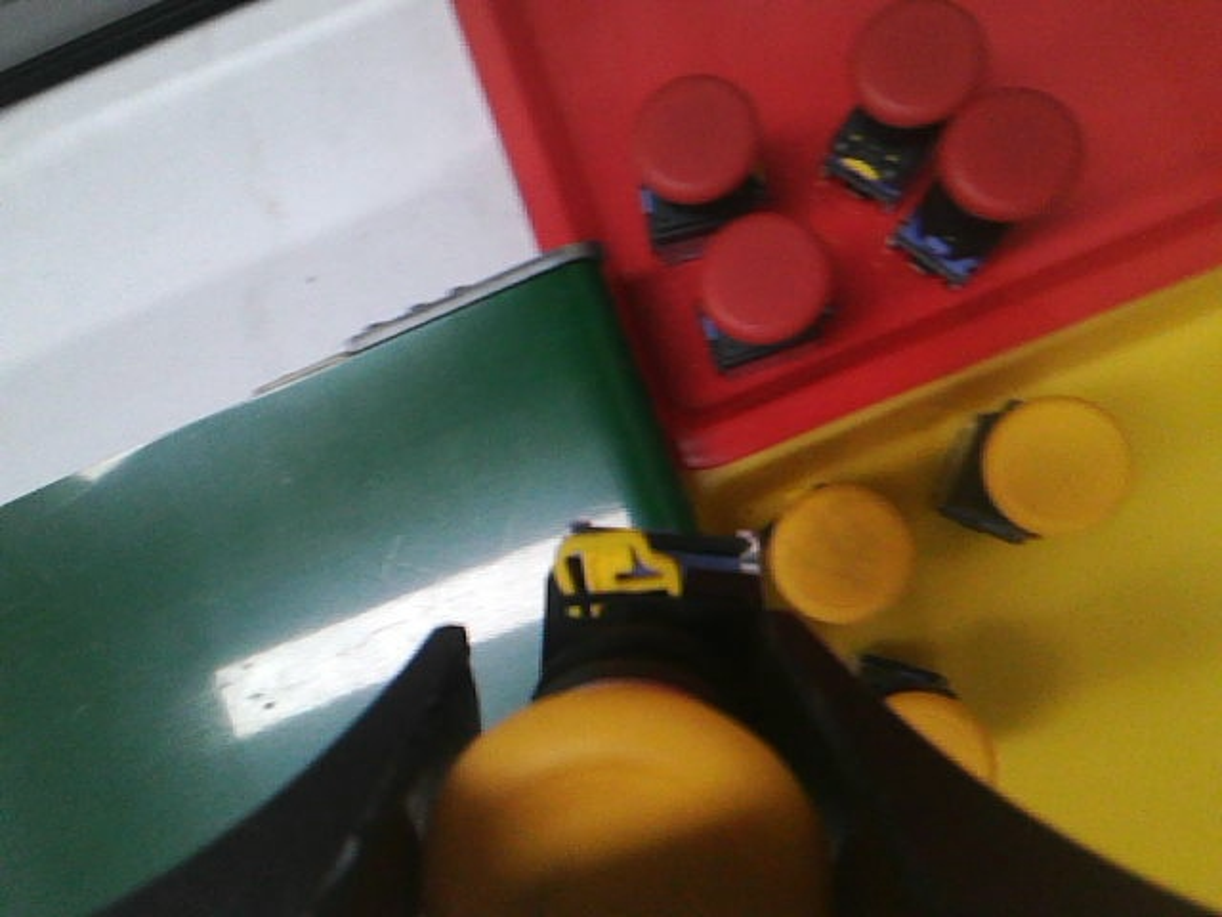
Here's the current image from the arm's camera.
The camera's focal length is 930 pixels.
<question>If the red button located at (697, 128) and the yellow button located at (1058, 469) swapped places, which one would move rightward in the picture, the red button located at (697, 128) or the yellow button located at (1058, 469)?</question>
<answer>the red button</answer>
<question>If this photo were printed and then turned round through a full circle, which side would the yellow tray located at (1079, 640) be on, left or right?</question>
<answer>right</answer>
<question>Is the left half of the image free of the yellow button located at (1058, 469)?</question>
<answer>yes</answer>
